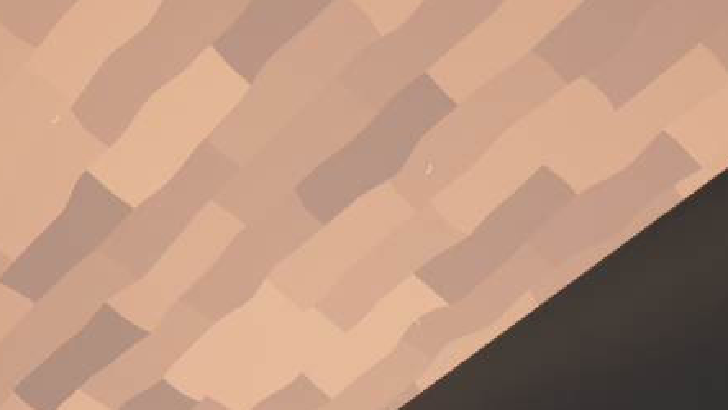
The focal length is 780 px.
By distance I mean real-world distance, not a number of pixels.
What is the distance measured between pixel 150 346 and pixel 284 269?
0.187 ft

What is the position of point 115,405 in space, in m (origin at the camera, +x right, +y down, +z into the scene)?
(-0.091, 0.073, 0.276)

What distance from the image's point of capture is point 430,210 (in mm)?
246

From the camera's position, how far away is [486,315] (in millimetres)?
267

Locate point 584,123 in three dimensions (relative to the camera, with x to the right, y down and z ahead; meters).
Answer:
(0.065, -0.024, 0.235)

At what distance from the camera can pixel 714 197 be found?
710mm

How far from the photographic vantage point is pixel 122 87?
21.9cm

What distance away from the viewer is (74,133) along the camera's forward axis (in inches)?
8.86

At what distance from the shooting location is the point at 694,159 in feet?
0.799

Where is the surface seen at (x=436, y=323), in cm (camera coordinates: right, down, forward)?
(2.5, 4.1, 26.8)

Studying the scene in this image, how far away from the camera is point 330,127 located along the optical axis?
0.230 meters

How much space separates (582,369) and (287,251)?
1.548 feet

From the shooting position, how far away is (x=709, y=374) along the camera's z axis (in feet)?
1.902

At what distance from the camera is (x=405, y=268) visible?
256 millimetres
